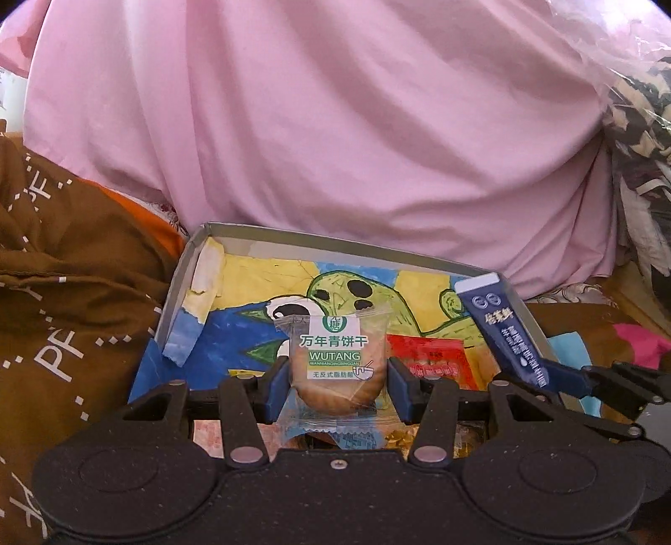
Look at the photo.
- I wonder if the point at (110, 99) is further away from the camera than the point at (568, 110).
(a) No (b) Yes
- (a) No
- For this image, is the camera closer to the point at (453, 302) or not, when compared with the point at (433, 130)?
(a) Yes (b) No
- (b) No
- is the point at (254, 391) further away than 200 mm from cam
(a) No (b) Yes
- (a) No
